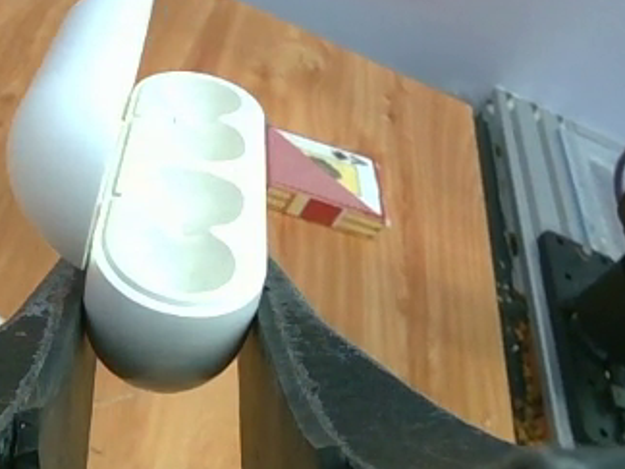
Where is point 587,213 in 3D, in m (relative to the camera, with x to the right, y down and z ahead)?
(0.236, -0.020, 0.776)

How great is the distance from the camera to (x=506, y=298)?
0.670 metres

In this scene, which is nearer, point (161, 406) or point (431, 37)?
point (161, 406)

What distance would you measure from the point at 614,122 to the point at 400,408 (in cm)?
86.4

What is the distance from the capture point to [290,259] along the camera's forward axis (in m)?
0.551

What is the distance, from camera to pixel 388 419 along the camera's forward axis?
0.083 meters

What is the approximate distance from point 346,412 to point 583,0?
79.6 cm

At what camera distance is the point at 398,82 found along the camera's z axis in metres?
0.784

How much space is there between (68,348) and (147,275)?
0.014m

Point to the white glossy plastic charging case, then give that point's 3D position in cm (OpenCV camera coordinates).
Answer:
(178, 201), at (-2.0, -0.5, 12.0)

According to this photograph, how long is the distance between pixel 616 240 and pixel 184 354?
2.323 ft

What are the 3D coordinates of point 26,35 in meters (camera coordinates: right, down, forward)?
(-0.208, -0.144, 0.577)

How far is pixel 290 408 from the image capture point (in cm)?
8.6

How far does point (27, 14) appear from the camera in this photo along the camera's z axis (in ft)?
1.948

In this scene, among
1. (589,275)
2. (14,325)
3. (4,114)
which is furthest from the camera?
(589,275)

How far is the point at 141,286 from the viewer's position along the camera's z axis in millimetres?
105

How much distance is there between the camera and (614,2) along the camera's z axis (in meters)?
0.804

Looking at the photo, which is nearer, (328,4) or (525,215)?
(525,215)
